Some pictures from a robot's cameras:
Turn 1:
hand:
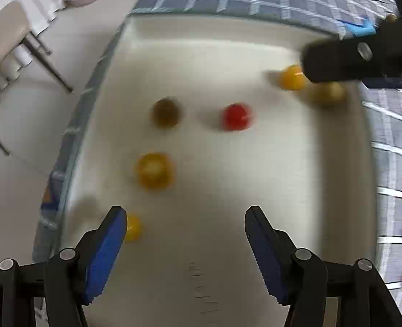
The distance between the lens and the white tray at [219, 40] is 198 mm.
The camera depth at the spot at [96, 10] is 1053 mm.
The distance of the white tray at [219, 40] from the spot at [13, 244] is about 1063 mm.
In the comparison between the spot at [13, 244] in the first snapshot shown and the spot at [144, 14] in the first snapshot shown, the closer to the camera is the spot at [144, 14] in the first snapshot shown.
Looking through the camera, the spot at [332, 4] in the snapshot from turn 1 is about 226 mm away.
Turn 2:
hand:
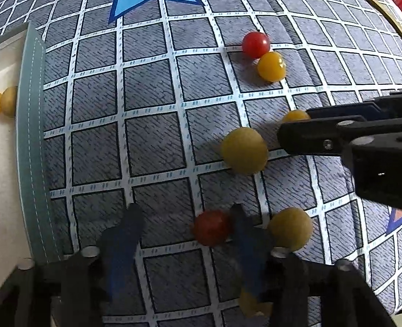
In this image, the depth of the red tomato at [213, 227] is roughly 113 mm.
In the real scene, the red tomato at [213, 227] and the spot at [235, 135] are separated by 51 mm, point to point.
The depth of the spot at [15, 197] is 115 mm.
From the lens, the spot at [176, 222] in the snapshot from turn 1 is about 149 mm away.
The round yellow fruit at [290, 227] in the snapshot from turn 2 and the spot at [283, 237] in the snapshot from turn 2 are 6 mm apart.
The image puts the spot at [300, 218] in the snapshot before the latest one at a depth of 147 mm.
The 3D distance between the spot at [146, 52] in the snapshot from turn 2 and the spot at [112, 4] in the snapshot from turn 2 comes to 81 mm.
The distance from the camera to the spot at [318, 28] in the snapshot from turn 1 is 167 mm.
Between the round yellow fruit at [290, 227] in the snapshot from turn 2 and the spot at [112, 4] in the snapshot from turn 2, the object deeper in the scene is the spot at [112, 4] in the snapshot from turn 2.
